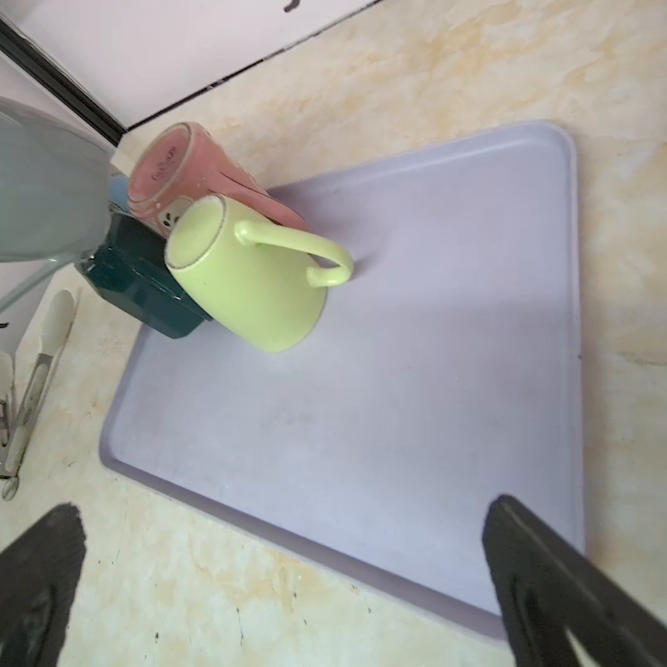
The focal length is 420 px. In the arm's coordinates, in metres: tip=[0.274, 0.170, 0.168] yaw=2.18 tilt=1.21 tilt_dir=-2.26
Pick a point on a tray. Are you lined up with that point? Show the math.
Tray: pixel (351, 445)
Where the gripper would land if lowered vertically: (481, 584)
Offset right in the image ≈ -0.058 m
Offset up in the image ≈ 0.070 m
Image right, in the arm's axes = (cos(yaw), sin(yaw)) = (cos(2.18), sin(2.18)) = (-0.572, 0.820)
Image up, in the arm's axes = (-sin(yaw), cos(yaw)) = (-0.820, -0.572)
Move = offset right * image right + offset up * image up = -0.058 * (-0.572, 0.820) + 0.070 * (-0.820, -0.572) = (-0.024, -0.088) m
Target = tip + move = (0.274, 0.170) + (-0.024, -0.088) = (0.250, 0.082) m
Distance to move = sqrt((-0.024)^2 + (-0.088)^2) = 0.091 m
Lined up (within 0.02 m)? 0.091 >= 0.02, so no
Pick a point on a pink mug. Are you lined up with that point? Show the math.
Pink mug: pixel (185, 168)
Where the gripper would land if lowered vertically: (481, 584)
Offset right in the image ≈ -0.112 m
Offset up in the image ≈ 0.235 m
Image right, in the arm's axes = (cos(yaw), sin(yaw)) = (cos(2.18), sin(2.18)) = (-0.572, 0.820)
Image up, in the arm's axes = (-sin(yaw), cos(yaw)) = (-0.820, -0.572)
Move = offset right * image right + offset up * image up = -0.112 * (-0.572, 0.820) + 0.235 * (-0.820, -0.572) = (-0.129, -0.226) m
Target = tip + move = (0.274, 0.170) + (-0.129, -0.226) = (0.145, -0.056) m
Distance to move = sqrt((-0.129)^2 + (-0.226)^2) = 0.260 m
Lined up (within 0.02 m)? 0.260 >= 0.02, so no
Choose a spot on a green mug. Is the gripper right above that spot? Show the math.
Green mug: pixel (239, 261)
Where the gripper would land if lowered vertically: (481, 584)
Offset right in the image ≈ -0.082 m
Offset up in the image ≈ 0.159 m
Image right, in the arm's axes = (cos(yaw), sin(yaw)) = (cos(2.18), sin(2.18)) = (-0.572, 0.820)
Image up, in the arm's axes = (-sin(yaw), cos(yaw)) = (-0.820, -0.572)
Move = offset right * image right + offset up * image up = -0.082 * (-0.572, 0.820) + 0.159 * (-0.820, -0.572) = (-0.083, -0.158) m
Target = tip + move = (0.274, 0.170) + (-0.083, -0.158) = (0.191, 0.012) m
Distance to move = sqrt((-0.083)^2 + (-0.158)^2) = 0.178 m
Lined up (within 0.02 m)? 0.178 >= 0.02, so no
